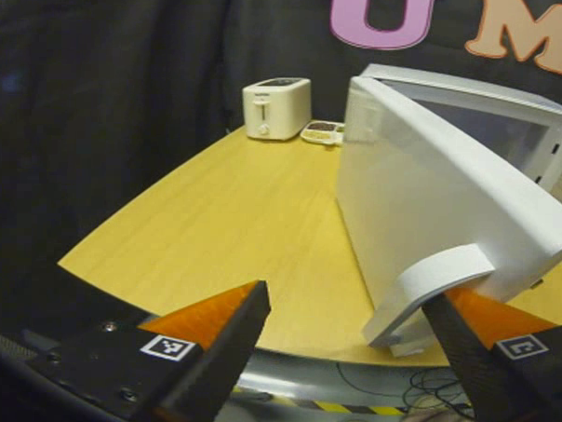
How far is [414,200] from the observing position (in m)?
0.187

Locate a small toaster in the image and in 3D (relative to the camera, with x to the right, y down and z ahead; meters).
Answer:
(276, 107), at (-0.016, -0.255, 0.617)

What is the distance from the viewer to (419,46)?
22.82 inches

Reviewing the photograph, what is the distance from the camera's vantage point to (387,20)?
0.569m

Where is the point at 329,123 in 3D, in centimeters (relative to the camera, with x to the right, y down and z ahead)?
(12.8, -27.0, 76.6)

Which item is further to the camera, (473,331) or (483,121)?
(483,121)

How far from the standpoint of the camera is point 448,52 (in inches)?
21.77

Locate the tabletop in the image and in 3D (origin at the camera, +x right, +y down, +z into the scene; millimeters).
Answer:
[233, 223], at (-70, 20, 424)

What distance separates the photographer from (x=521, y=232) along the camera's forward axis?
0.089m

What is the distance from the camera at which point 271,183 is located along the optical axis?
51.9 centimetres

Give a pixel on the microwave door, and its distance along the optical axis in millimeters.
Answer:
[437, 204], 156 millimeters

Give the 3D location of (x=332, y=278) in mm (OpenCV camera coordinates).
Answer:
(58, 91, 339)

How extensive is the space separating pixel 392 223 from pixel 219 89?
0.798 m

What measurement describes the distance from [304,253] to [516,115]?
0.359 m

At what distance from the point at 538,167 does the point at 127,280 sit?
61.2cm

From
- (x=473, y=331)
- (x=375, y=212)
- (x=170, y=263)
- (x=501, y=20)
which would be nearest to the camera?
(x=473, y=331)

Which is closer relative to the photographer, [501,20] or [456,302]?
[456,302]

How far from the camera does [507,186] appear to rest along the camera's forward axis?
0.350 feet

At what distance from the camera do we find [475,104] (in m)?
0.295

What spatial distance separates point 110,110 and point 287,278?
0.571 meters
